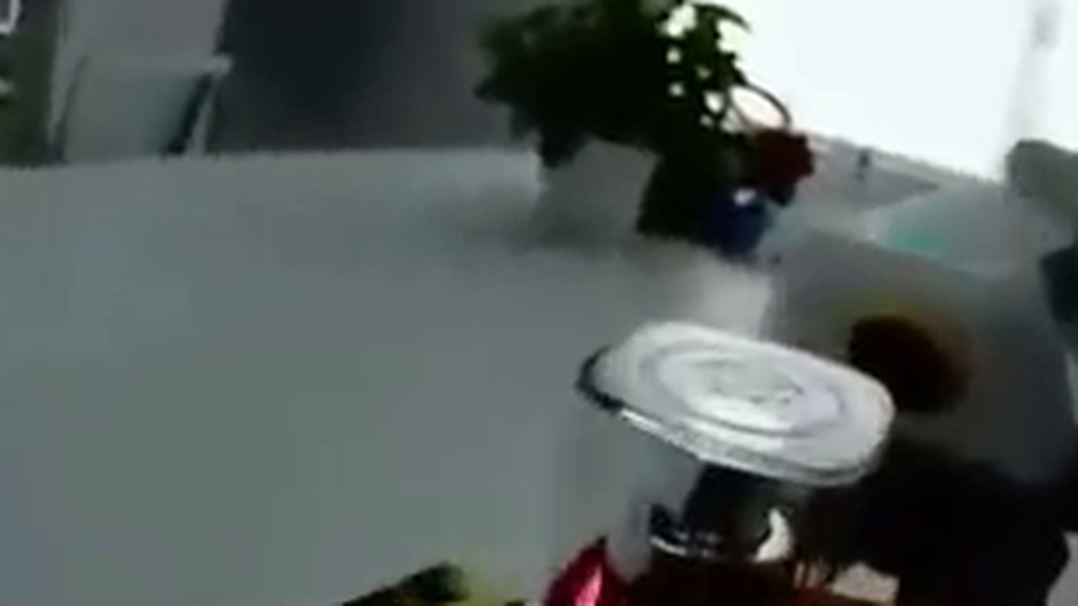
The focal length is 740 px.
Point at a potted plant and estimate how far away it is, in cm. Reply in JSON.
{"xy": [617, 75], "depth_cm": 86.9}
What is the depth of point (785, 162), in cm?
129.2
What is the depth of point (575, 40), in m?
0.874
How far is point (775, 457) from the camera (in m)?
0.085
